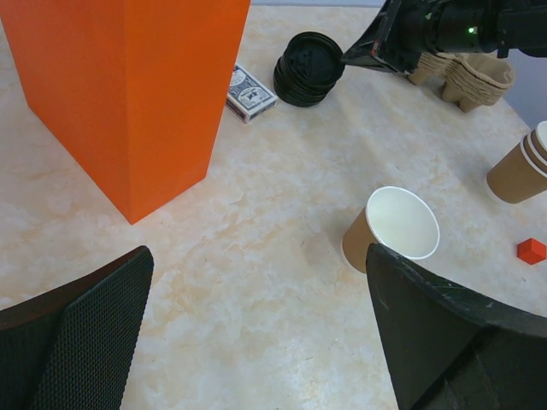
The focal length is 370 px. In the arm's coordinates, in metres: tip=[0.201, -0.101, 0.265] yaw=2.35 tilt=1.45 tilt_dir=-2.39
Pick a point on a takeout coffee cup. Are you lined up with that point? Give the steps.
Takeout coffee cup: at (395, 222)
Spot straight below the gripper: (194, 364)
Error right in the picture ≈ 0.218 m
Error up in the picture ≈ 0.160 m
Picture right, in the arm's axes = (cos(yaw), sin(yaw)) = (cos(2.35), sin(2.35)) = (-0.703, 0.711)
Picture up, in the arm's axes = (-sin(yaw), cos(yaw)) = (-0.711, -0.703)
Move = error right × picture right + error up × picture up = 0.218 × (-0.703, 0.711) + 0.160 × (-0.711, -0.703) = (-0.267, 0.043) m
Target = tip + move = (0.201, -0.101) + (-0.267, 0.043) = (-0.066, -0.058) m
Distance to move = √((-0.267)² + 0.043²) = 0.270 m
Lined up (within 0.02 m)? 0.270 ≥ 0.02, so no
